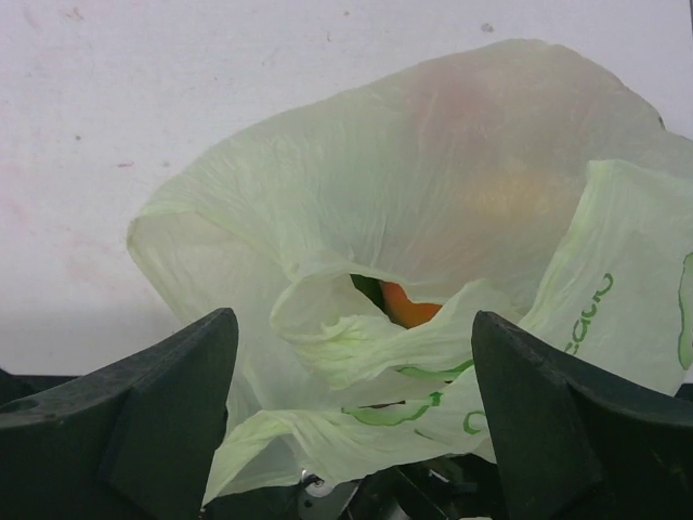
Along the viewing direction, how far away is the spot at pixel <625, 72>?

40.6 centimetres

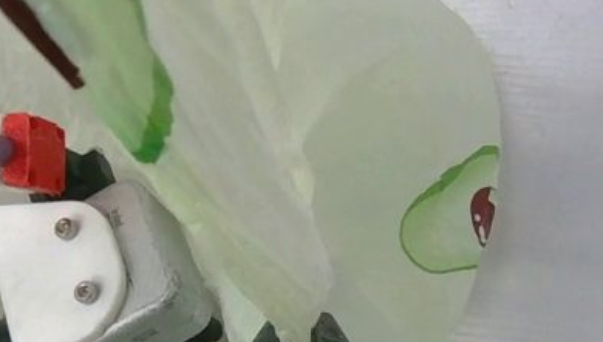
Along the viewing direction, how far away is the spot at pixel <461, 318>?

30.8 centimetres

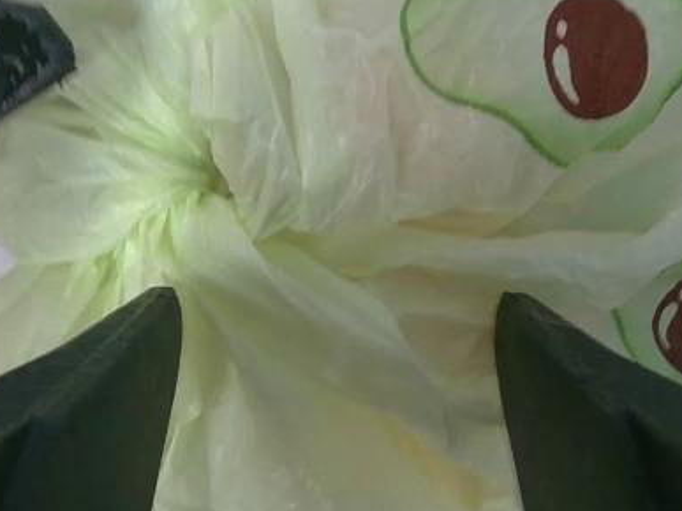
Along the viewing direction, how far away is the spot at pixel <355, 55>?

12.5 centimetres

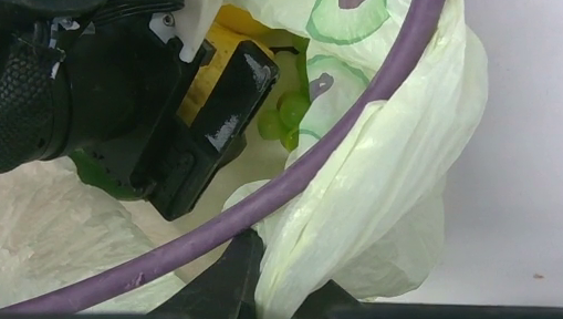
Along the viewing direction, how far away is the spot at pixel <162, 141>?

21.5 centimetres

